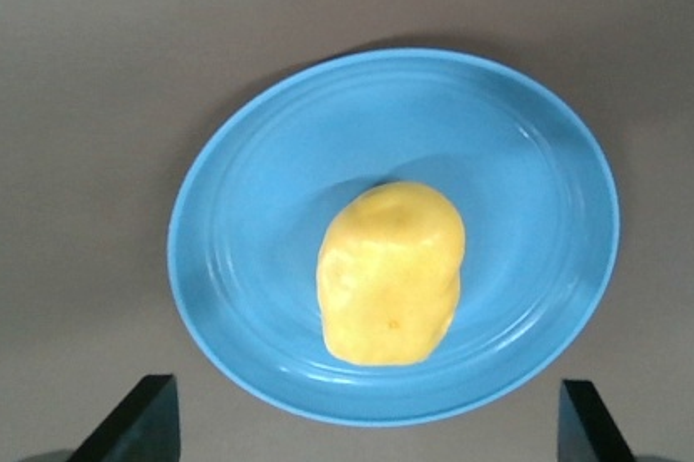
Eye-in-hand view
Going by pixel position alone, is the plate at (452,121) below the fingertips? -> no
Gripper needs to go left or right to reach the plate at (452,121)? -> right
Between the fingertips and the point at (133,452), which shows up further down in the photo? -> the point at (133,452)
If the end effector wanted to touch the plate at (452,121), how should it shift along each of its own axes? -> right by 0.027 m, up by 0.061 m, forward by 0.124 m
